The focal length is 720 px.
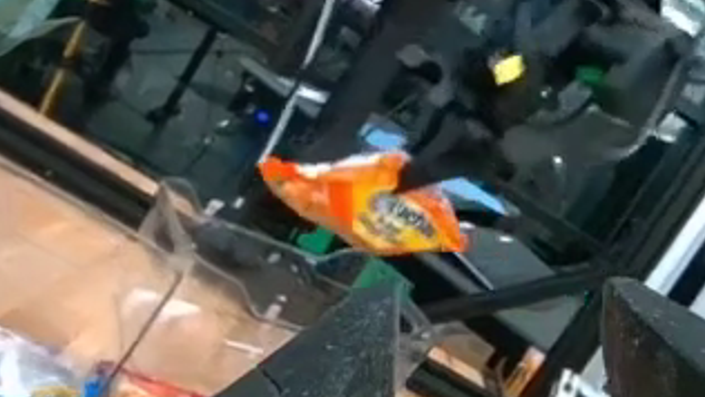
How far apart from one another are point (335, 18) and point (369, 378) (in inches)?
47.91

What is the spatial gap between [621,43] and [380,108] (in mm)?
293

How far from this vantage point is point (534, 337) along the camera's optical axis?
1032mm

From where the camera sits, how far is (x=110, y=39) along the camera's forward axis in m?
3.553

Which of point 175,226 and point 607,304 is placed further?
point 175,226

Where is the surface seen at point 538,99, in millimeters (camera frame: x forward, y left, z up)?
(509, -135, 72)

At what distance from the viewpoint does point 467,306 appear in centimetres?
80.5

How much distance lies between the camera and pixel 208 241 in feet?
2.551

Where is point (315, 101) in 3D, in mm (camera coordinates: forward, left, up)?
(1293, 62, 173)

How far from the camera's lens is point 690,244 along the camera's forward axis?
126.98 inches

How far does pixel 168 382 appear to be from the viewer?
55.3 cm

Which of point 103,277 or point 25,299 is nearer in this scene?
point 25,299

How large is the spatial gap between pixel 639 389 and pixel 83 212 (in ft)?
2.456

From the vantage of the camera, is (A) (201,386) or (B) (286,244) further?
(B) (286,244)

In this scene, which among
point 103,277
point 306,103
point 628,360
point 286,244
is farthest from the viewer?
point 306,103

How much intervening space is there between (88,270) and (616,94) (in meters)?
0.475

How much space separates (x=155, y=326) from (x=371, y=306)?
50.5cm

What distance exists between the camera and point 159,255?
59.1cm

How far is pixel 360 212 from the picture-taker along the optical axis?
562 millimetres

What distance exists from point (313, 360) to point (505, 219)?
148.5 centimetres

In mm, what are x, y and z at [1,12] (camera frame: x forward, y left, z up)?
(543, 251, 135)

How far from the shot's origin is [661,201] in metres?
0.755

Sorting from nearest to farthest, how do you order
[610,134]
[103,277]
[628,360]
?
1. [628,360]
2. [610,134]
3. [103,277]
